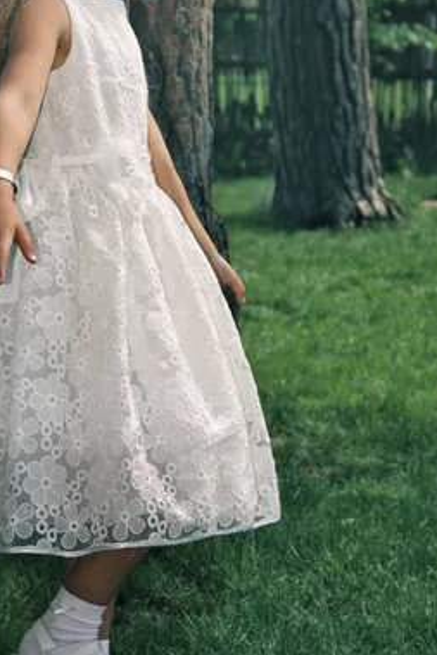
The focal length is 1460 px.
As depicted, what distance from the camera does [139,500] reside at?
2.69 metres

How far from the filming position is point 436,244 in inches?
335

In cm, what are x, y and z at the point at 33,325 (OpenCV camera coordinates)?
(-34, 0, 270)

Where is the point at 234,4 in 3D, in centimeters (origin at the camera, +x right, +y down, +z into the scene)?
(15, -315, 1413)

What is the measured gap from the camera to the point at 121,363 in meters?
2.68

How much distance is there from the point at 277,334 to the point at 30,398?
3627mm

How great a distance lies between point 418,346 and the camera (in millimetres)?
5970

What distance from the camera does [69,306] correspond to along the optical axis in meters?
2.73

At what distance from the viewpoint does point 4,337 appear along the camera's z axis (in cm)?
275

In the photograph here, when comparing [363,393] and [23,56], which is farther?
[363,393]

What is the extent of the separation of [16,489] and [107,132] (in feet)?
2.36

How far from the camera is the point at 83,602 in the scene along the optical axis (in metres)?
2.83

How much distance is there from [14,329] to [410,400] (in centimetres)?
261

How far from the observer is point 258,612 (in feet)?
10.9

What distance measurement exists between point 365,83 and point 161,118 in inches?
223

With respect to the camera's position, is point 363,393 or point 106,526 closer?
point 106,526

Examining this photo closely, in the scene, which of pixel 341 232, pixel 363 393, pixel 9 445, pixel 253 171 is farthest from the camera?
pixel 253 171

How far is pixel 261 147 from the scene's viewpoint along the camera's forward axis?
1393cm

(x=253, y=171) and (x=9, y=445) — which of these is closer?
(x=9, y=445)

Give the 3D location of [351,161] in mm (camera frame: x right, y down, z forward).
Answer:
(862, -1075, 9432)

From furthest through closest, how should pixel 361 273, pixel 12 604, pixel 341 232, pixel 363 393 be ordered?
pixel 341 232
pixel 361 273
pixel 363 393
pixel 12 604

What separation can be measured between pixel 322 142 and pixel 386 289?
7.60 ft

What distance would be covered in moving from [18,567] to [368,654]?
98 centimetres
